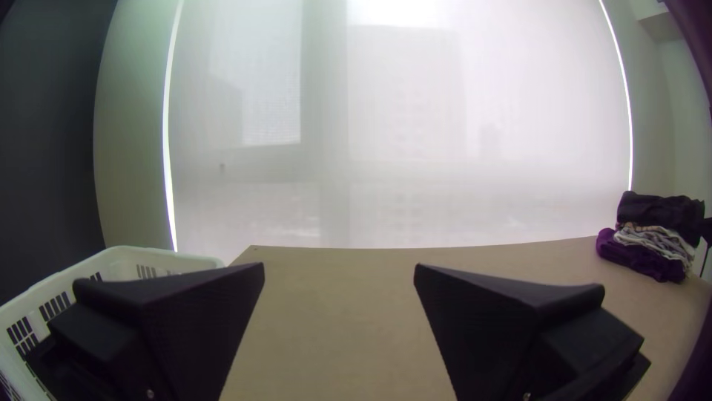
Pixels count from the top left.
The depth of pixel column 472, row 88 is 57.3 cm.
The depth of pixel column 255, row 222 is 70.6 cm.
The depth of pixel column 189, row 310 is 5.5 cm.
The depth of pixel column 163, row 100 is 65.3 cm.
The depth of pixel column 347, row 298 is 31.5 cm.
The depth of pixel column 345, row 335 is 24.6 cm.
